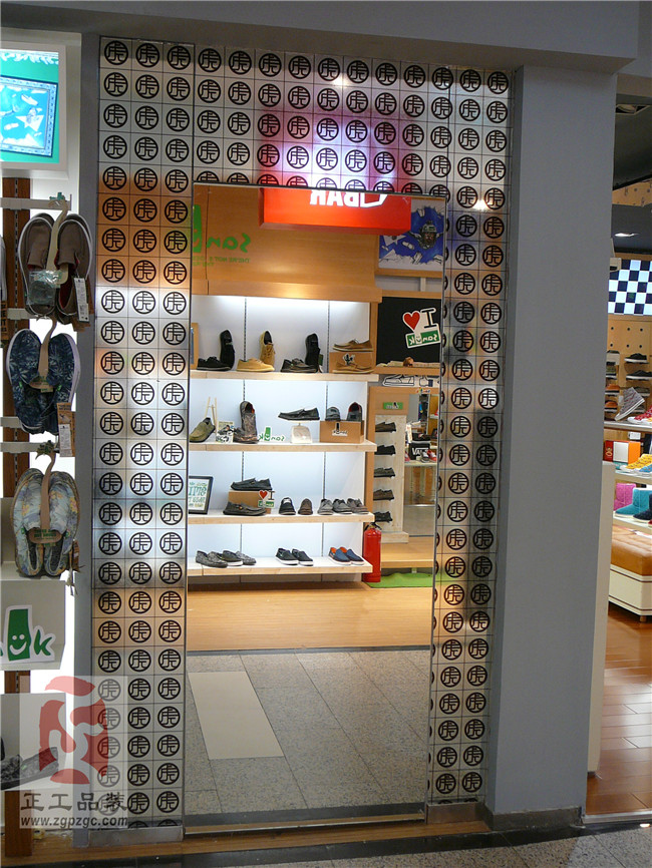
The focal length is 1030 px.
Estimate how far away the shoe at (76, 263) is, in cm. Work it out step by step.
Opposite edges: (75, 213), (75, 328)
Physical span across the view ≈ 32.6 cm
Apparent span = 328 − 213 = 115 px
Depth = focal length × physical span ÷ apparent span = 1030 × 32.6 ÷ 115 = 292.0 cm
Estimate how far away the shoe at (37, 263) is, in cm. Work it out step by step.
Opposite edges: (38, 214), (41, 317)
Physical span across the view ≈ 29.4 cm
Apparent span = √((41 − 38)² + (317 − 214)²) = 103 px
Depth = focal length × physical span ÷ apparent span = 1030 × 29.4 ÷ 103 = 294.0 cm
